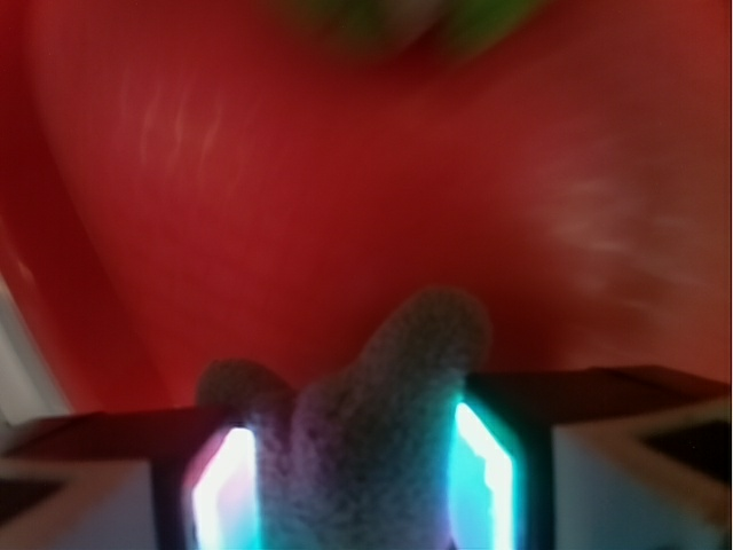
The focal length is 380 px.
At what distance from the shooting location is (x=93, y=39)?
0.286 ft

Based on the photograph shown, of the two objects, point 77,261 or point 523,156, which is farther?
point 77,261

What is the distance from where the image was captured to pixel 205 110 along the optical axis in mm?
86

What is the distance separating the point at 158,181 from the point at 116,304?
0.126ft

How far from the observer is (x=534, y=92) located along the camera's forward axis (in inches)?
2.82

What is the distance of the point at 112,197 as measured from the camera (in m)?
0.10

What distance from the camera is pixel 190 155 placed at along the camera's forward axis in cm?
8.9

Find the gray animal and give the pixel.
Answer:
(367, 442)

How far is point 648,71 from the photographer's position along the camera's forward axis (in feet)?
0.22

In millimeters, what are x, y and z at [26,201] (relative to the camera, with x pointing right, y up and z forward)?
(-89, 22, 98)

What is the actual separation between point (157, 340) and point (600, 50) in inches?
4.93

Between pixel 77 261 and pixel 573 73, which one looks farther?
pixel 77 261

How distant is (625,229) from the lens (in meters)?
0.07

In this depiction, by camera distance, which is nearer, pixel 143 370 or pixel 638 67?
pixel 638 67

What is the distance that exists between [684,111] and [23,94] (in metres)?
0.16

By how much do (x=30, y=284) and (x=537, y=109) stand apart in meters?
0.14

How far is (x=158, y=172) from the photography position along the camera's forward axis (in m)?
0.09

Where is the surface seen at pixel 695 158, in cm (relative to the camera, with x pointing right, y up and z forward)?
(6.9, 2.4, 6.8)
